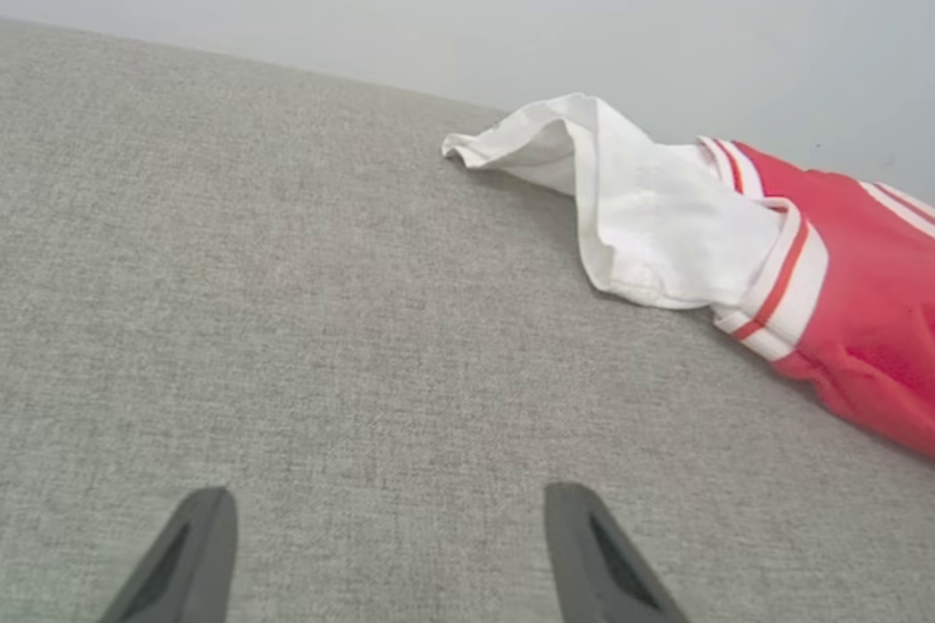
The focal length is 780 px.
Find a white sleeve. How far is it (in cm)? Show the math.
Location: (675, 236)
Opposite edges: (522, 110), (742, 297)
Span in the image = √((742 − 522)² + (297 − 110)²) = 289 px
Physical span ≈ 9.4 cm
Depth = focal length × physical span / span in the image = 780 × 9.4 / 289 = 25.4 cm
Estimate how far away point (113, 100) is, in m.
0.286
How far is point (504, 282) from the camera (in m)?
0.236
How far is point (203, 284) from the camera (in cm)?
21.2
